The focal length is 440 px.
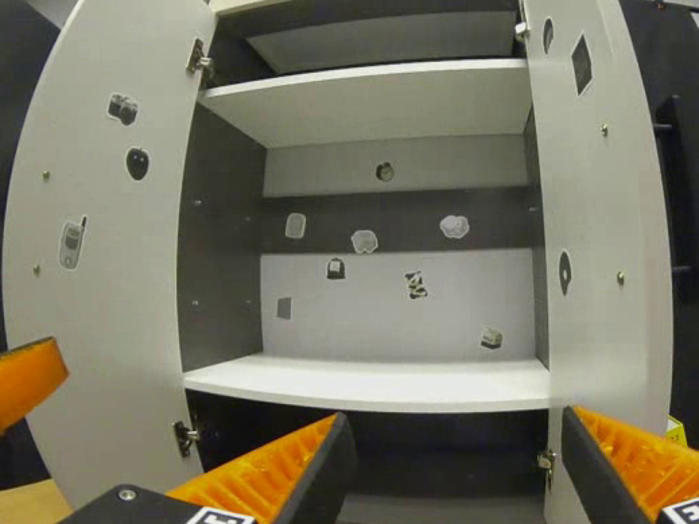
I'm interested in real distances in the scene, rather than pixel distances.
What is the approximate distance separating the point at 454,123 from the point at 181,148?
1.441 feet

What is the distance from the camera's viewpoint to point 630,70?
0.582 ft

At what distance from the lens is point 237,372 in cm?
60.7

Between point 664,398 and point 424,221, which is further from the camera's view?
point 424,221

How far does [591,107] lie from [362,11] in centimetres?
48.8

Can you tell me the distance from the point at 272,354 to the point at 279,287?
143 mm

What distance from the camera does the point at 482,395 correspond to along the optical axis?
45.4 centimetres

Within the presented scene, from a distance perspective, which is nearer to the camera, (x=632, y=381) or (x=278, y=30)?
(x=632, y=381)

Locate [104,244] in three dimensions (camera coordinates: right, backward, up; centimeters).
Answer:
(-26.9, -41.2, 1.2)

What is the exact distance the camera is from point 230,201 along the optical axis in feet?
2.297

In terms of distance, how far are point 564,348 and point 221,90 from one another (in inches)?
22.84

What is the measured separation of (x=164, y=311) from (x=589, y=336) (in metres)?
0.475

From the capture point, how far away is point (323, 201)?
793 mm

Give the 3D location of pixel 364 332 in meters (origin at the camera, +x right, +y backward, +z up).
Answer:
(0.023, -0.765, -0.143)

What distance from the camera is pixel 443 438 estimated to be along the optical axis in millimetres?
688

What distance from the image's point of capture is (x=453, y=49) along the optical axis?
0.676 m

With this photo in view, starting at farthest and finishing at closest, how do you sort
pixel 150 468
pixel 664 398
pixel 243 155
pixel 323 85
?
pixel 243 155 > pixel 323 85 > pixel 150 468 > pixel 664 398

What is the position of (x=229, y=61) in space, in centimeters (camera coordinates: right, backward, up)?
(-21.8, -62.6, 36.3)

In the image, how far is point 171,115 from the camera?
50.5cm

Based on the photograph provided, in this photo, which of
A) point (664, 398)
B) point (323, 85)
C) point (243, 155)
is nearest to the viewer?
point (664, 398)

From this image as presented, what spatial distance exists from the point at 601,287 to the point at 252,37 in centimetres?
69.7

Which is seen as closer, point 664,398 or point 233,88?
point 664,398

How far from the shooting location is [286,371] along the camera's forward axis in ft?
2.065
